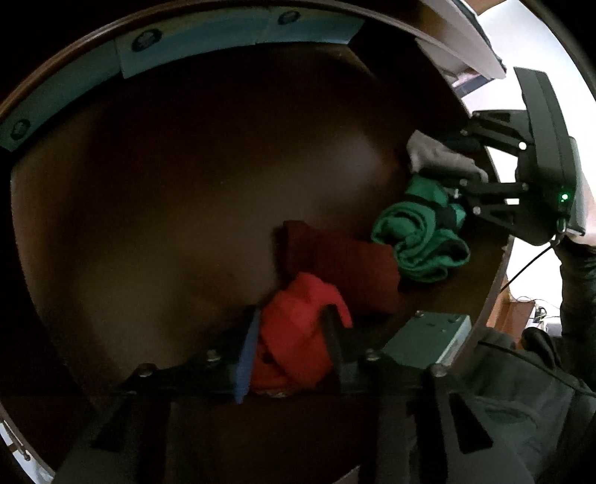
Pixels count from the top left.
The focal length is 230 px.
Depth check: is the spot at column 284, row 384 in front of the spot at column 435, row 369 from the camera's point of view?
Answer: Nope
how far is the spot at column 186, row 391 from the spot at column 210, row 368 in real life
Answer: 14 mm
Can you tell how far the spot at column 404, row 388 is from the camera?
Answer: 59 mm
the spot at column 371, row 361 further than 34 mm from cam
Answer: Yep
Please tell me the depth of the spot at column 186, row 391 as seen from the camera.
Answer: 60 mm
